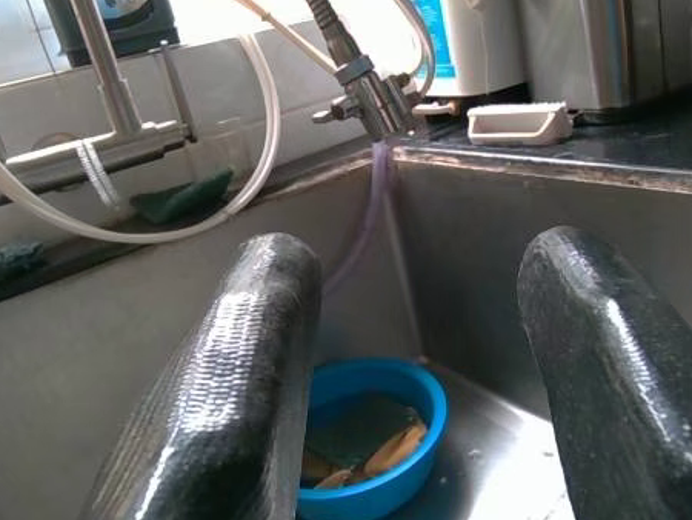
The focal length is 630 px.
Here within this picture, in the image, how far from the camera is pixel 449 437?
50.7cm

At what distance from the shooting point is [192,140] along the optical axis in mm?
493

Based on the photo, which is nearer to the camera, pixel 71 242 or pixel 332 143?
pixel 71 242

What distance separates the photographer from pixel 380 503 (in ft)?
1.428

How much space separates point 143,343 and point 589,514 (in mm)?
451

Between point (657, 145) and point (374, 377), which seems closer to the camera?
point (657, 145)

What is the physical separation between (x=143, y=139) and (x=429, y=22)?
0.263 m

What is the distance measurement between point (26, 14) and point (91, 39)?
49 mm

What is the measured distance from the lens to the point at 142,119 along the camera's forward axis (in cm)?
48.2

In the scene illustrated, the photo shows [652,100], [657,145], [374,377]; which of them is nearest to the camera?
[657,145]

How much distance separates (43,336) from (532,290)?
0.429 meters

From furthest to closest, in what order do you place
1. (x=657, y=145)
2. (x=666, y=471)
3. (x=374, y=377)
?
(x=374, y=377) → (x=657, y=145) → (x=666, y=471)

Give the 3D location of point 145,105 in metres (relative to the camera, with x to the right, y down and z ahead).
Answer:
(-0.158, -0.122, 0.483)

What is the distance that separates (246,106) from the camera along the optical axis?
53.5 cm

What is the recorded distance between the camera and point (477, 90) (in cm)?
51.4

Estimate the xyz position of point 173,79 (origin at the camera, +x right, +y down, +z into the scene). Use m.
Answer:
(-0.138, -0.145, 0.489)

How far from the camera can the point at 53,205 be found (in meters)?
0.452

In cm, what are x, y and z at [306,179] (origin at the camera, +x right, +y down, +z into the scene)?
(-3.4, -7.1, 53.3)

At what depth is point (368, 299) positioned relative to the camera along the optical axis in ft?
1.902

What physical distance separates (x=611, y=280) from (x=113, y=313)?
0.445 metres

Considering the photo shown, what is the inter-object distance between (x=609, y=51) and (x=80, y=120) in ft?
1.338

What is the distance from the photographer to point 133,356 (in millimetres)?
481

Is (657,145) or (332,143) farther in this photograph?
(332,143)
